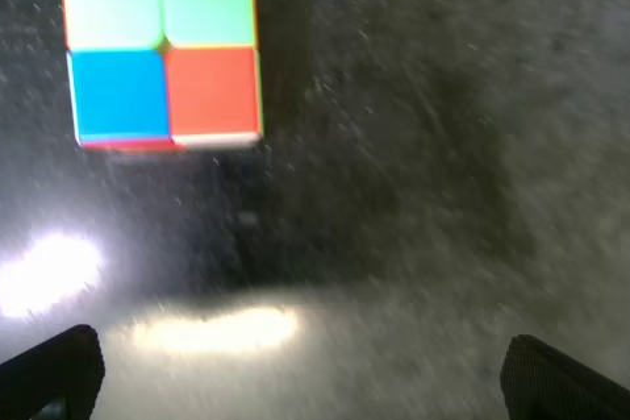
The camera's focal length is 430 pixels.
what in-plane offset gets the end effector aligned with the cube seen at (165, 57) in the wrist cam view
A. right: 3.9 centimeters, up: 5.4 centimeters
B. left: 3.9 centimeters, up: 5.4 centimeters
C. right: 3.9 centimeters, down: 5.4 centimeters
D. left: 3.9 centimeters, down: 5.4 centimeters
-> B. left: 3.9 centimeters, up: 5.4 centimeters
What forward advance puts the fingertips level with the cube seen at (165, 57)?
A. 8.1 centimeters
B. 4.9 centimeters
C. 13.5 centimeters
-> B. 4.9 centimeters
